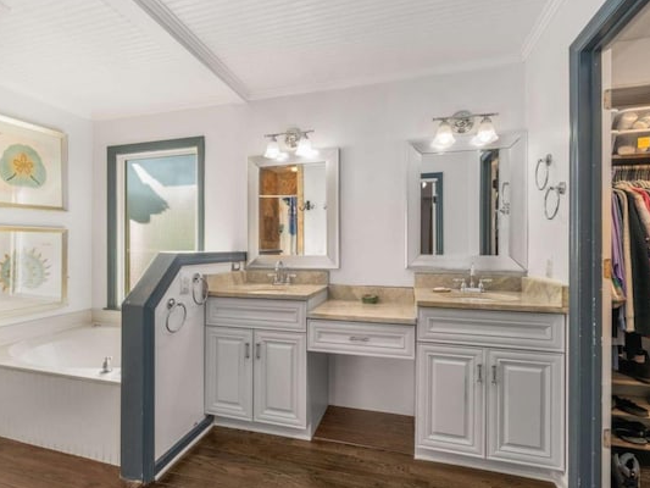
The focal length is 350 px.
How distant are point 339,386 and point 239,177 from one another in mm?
1842

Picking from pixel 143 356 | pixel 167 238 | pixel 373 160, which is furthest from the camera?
pixel 167 238

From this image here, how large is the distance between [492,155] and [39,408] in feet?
10.7

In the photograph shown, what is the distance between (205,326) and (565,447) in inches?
81.8

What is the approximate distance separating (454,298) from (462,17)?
62.4 inches

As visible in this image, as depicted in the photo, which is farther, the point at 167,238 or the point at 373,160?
the point at 167,238

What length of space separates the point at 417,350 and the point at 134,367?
59.2 inches

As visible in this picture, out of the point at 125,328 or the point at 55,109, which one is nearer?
the point at 125,328

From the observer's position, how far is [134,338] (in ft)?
5.61

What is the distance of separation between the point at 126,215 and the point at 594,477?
372 centimetres

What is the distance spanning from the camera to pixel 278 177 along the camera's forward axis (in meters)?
2.79

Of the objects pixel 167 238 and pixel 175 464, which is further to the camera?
pixel 167 238

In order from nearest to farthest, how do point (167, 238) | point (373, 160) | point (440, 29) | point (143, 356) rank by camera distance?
point (143, 356), point (440, 29), point (373, 160), point (167, 238)

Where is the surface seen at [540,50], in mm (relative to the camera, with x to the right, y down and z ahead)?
(1250, -1125, 2107)

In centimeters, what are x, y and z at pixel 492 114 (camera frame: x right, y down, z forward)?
(112, -87, 241)

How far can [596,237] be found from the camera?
1611 mm

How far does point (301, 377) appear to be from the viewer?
2119mm

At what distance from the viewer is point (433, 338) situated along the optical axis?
6.40 feet

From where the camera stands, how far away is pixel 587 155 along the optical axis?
1628 millimetres

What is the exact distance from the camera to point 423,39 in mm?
2180

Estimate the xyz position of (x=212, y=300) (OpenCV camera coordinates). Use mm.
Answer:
(-748, 376, 2260)

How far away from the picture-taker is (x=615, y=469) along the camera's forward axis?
1840mm

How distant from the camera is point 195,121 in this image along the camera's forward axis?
296 cm
